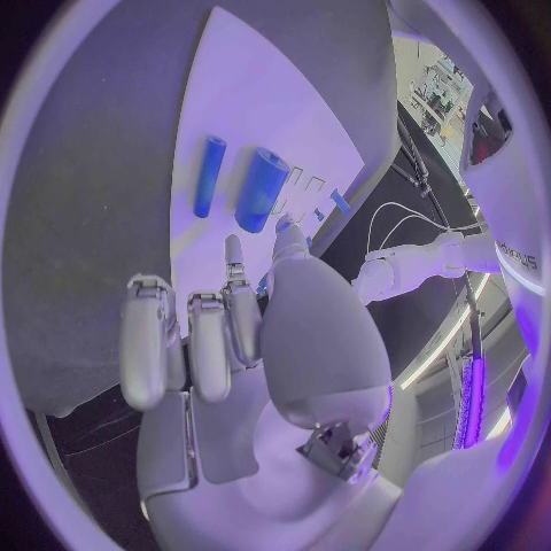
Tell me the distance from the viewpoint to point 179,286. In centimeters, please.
17.6 centimeters.

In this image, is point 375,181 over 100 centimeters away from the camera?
No.

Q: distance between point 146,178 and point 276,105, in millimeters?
That's roughly 105 millimeters.

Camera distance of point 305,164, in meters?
The depth is 0.174 meters.

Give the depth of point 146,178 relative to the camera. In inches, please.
Close to 3.0 inches.

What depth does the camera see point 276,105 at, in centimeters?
Around 9.5 centimeters.

